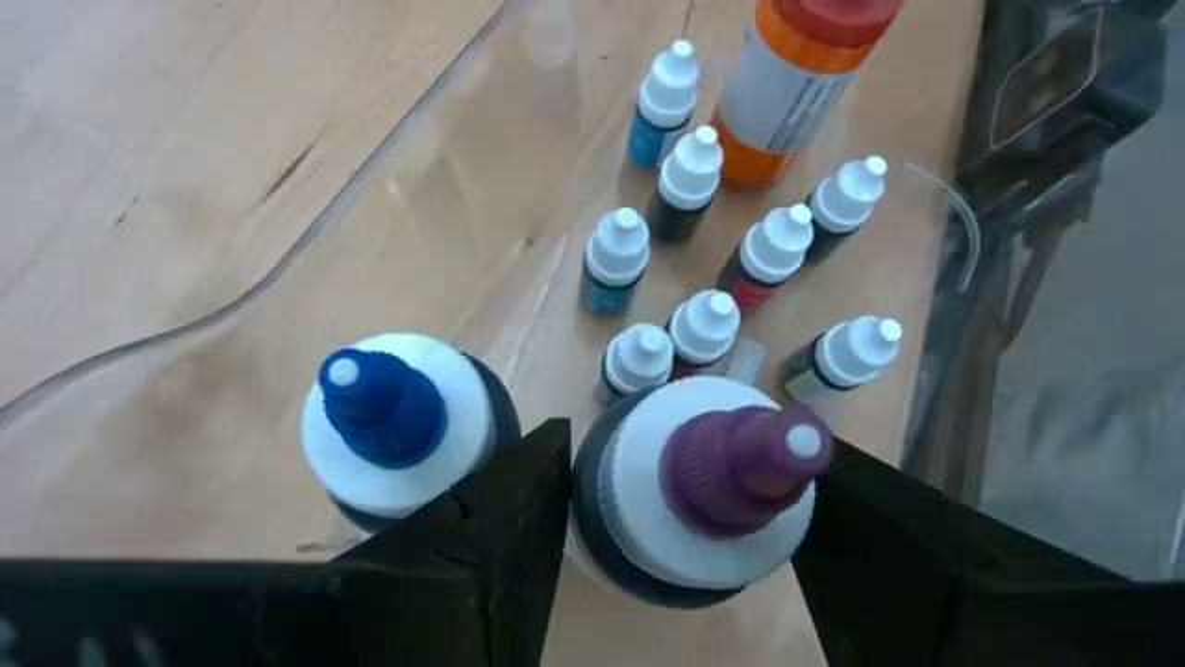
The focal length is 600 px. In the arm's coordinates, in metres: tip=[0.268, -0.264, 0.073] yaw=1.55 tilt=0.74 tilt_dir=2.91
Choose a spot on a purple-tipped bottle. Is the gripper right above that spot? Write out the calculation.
Purple-tipped bottle: pixel (713, 484)
Spot straight below the gripper: (653, 444)
Offset right in the picture ≈ -0.005 m, ignoring height (the point only appears right of the landing spot because of the viewpoint)
Offset up in the picture ≈ -0.012 m
Picture right, in the arm's axes = (cos(yaw), sin(yaw)) = (cos(1.55), sin(1.55)) = (0.021, 1.000)
Picture up, in the arm's axes = (-sin(yaw), cos(yaw)) = (-1.000, 0.021)
Move = offset right × picture right + offset up × picture up = -0.005 × (0.021, 1.000) + (-0.012) × (-1.000, 0.021) = (0.012, -0.005) m
Goal = tip + move = (0.268, -0.264) + (0.012, -0.005) = (0.280, -0.269) m
Length of the move = √(0.012² + (-0.005)²) = 0.013 m
Lined up (within 0.02 m)? 0.013 < 0.02, so yes
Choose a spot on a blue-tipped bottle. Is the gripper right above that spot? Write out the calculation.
Blue-tipped bottle: pixel (380, 417)
Spot straight below the gripper: (653, 444)
Offset right in the picture ≈ -0.044 m
Offset up in the picture ≈ -0.004 m
Picture right, in the arm's axes = (cos(yaw), sin(yaw)) = (cos(1.55), sin(1.55)) = (0.021, 1.000)
Picture up, in the arm's axes = (-sin(yaw), cos(yaw)) = (-1.000, 0.021)
Move = offset right × picture right + offset up × picture up = -0.044 × (0.021, 1.000) + (-0.004) × (-1.000, 0.021) = (0.003, -0.044) m
Goal = tip + move = (0.268, -0.264) + (0.003, -0.044) = (0.271, -0.308) m
Length of the move = √(0.003² + (-0.044)²) = 0.044 m
Lined up (within 0.02 m)? 0.044 ≥ 0.02, so no
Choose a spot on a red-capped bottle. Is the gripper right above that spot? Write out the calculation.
Red-capped bottle: pixel (797, 76)
Spot straight below the gripper: (653, 444)
Offset right in the picture ≈ 0.051 m
Offset up in the picture ≈ 0.111 m
Picture right, in the arm's axes = (cos(yaw), sin(yaw)) = (cos(1.55), sin(1.55)) = (0.021, 1.000)
Picture up, in the arm's axes = (-sin(yaw), cos(yaw)) = (-1.000, 0.021)
Move = offset right × picture right + offset up × picture up = 0.051 × (0.021, 1.000) + 0.111 × (-1.000, 0.021) = (-0.110, 0.053) m
Goal = tip + move = (0.268, -0.264) + (-0.110, 0.053) = (0.158, -0.211) m
Length of the move = √((-0.110)² + 0.053²) = 0.122 m
Lined up (within 0.02 m)? 0.122 ≥ 0.02, so no
